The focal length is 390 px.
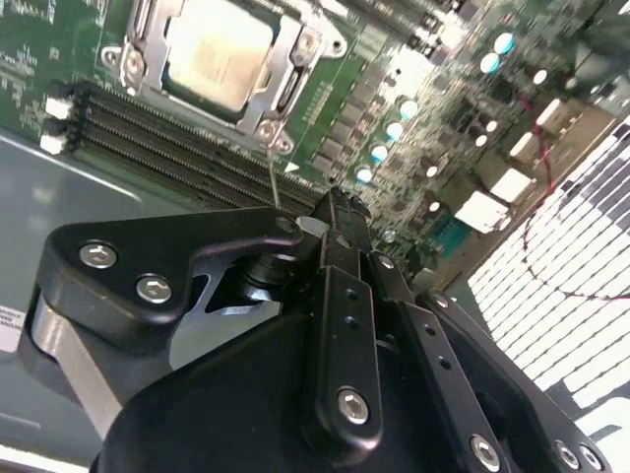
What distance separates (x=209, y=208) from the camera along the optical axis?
23.2 centimetres

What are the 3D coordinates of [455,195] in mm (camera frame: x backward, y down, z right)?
(-208, -21, 76)

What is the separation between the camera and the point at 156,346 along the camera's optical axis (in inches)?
2.74

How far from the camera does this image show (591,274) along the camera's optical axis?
147 mm

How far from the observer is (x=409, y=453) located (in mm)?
66

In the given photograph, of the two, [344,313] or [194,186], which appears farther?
[194,186]

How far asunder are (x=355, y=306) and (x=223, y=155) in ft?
0.49

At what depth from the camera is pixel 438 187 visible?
0.22 m

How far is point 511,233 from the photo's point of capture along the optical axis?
195 millimetres

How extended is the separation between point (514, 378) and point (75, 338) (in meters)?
0.10

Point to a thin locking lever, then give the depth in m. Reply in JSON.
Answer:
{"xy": [274, 178], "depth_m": 0.220}

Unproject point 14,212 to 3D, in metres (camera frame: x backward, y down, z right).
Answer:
(-0.174, -0.010, -0.135)

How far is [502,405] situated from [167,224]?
8.9 centimetres

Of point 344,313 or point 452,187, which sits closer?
point 344,313

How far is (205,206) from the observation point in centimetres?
23.1

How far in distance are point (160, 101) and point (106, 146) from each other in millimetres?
42

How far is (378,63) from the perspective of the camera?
0.19 m

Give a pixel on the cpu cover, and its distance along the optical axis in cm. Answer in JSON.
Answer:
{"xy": [285, 58], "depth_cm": 18.1}

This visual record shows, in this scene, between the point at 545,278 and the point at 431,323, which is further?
the point at 545,278
